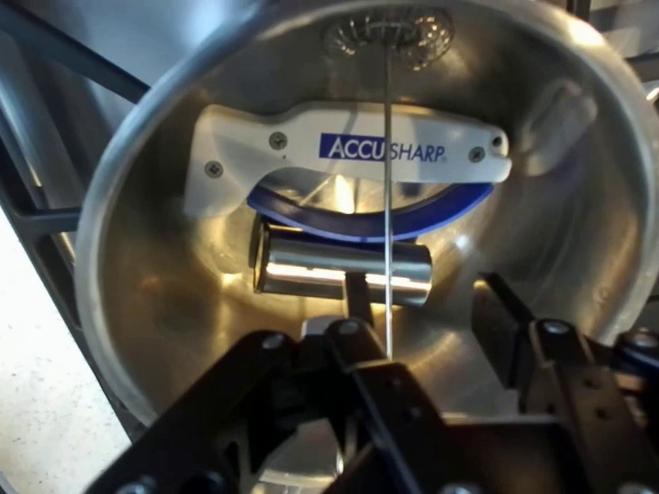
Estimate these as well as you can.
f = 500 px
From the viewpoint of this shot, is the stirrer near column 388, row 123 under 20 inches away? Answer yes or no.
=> yes
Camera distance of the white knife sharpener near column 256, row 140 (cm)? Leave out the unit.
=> 20.3
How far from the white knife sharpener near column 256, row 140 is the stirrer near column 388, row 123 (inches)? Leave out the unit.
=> 2.1
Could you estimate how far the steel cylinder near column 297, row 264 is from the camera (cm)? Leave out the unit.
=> 22.2
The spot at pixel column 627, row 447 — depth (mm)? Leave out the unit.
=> 78
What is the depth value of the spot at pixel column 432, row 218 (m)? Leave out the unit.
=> 0.229
